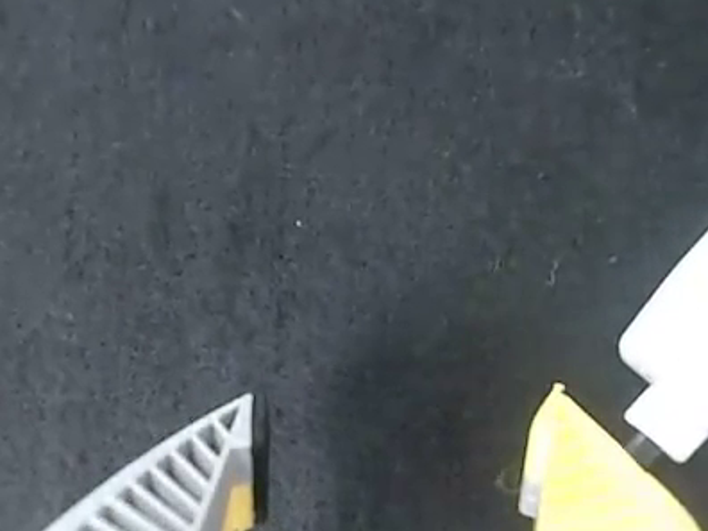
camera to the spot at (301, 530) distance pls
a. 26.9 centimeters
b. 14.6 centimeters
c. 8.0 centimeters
b
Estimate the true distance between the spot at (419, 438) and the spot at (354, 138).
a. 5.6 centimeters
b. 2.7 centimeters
a
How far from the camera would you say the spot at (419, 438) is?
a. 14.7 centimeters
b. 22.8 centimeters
a
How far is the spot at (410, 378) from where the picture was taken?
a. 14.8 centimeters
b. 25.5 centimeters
a
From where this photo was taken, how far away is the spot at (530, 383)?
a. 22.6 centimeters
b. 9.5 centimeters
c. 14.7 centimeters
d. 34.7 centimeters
c
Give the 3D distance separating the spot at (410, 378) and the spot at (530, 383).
2.1 centimeters
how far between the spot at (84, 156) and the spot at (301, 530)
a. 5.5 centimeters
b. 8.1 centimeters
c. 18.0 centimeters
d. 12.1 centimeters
b
